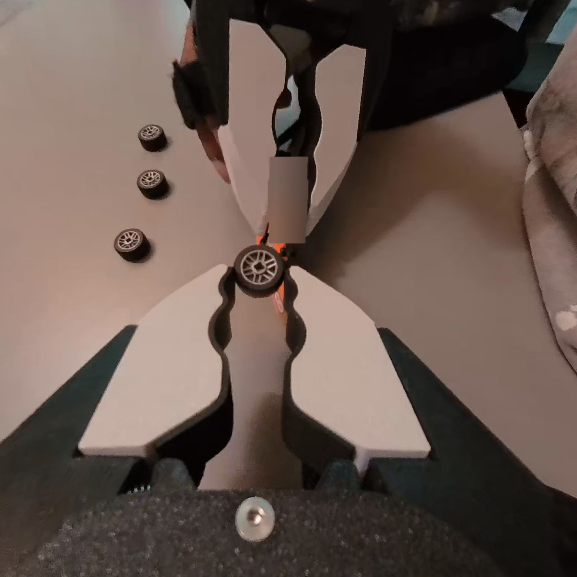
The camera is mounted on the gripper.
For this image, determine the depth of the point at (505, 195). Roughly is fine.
0.23 metres
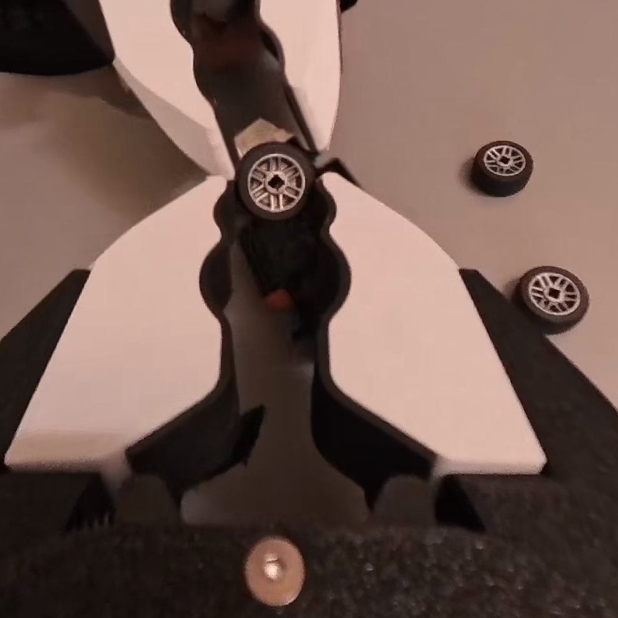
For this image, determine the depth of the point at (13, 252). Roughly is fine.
0.22 metres
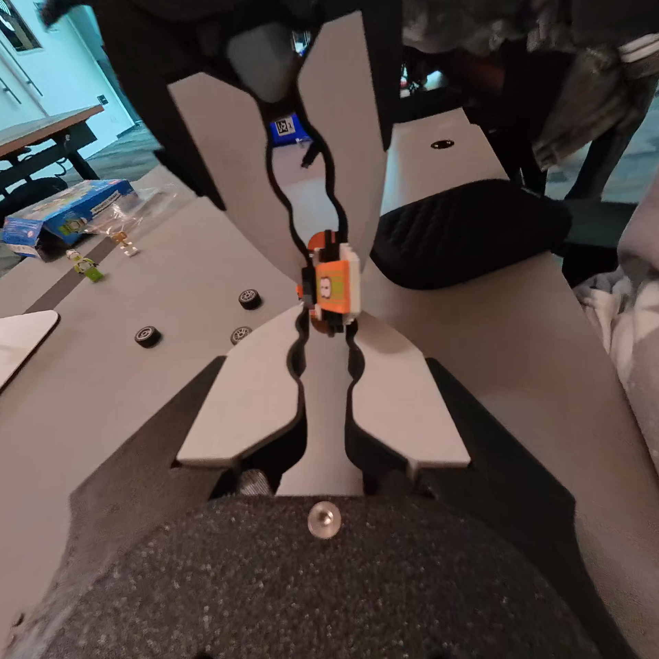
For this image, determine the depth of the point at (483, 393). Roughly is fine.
0.18 metres
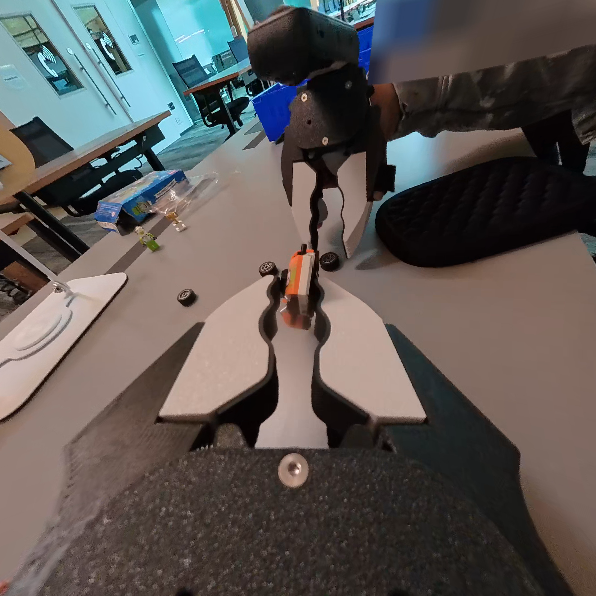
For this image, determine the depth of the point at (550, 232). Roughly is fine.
0.21 metres
